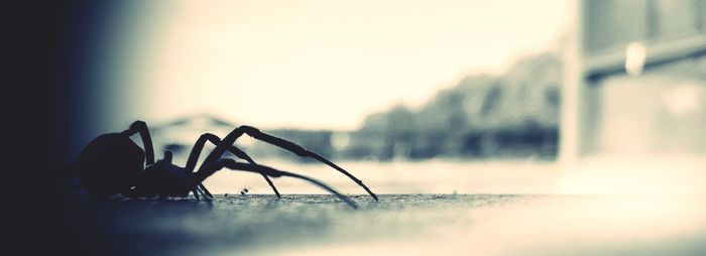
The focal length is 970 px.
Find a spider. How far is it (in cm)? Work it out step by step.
Location: (169, 178)
Edges: (73, 166), (375, 197)
Size in the image = sqrt((375 - 73)^2 + (197 - 166)^2) = 304 px
Real size ≈ 2.9 cm
Depth = focal length * real size / size in the image = 970 * 2.9 / 304 = 9.3 cm
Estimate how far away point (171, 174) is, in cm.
8.8
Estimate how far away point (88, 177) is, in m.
0.092
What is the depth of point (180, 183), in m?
0.088
